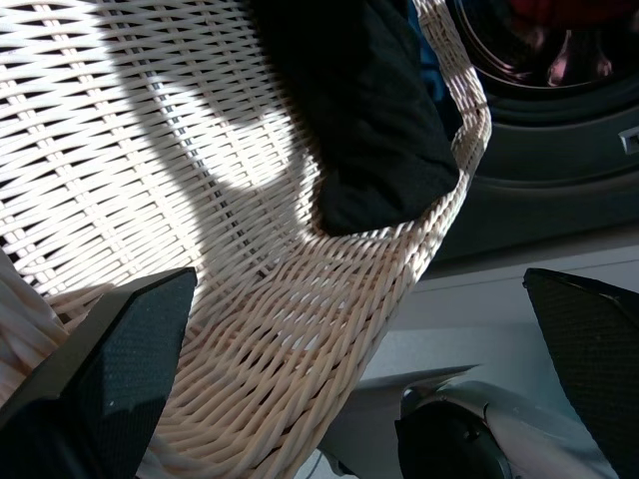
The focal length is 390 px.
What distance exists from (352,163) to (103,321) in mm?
190

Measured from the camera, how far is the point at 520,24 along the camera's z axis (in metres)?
0.421

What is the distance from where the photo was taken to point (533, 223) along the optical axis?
1.481 ft

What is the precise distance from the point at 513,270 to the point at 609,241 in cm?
10.0

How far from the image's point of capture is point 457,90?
37.0 cm

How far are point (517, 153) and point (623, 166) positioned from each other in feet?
0.316

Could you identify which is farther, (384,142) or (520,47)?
(520,47)

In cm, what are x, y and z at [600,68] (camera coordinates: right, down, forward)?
(28.0, -17.4, 38.6)

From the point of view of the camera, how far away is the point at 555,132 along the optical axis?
401 mm

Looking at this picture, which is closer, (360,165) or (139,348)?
(139,348)

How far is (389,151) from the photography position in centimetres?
23.3

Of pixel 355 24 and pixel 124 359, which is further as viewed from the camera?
pixel 355 24

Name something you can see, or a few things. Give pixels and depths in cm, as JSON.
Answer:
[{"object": "washing machine", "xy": [558, 151], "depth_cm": 40.7}, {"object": "black garment", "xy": [369, 130], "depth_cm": 23.3}]

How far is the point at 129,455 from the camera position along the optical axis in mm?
75

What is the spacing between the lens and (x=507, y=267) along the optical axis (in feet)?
1.551

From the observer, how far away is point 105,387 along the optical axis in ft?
0.221

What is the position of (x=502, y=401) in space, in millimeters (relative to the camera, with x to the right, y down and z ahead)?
(134, 116, 283)

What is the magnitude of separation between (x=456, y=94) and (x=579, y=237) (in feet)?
0.708
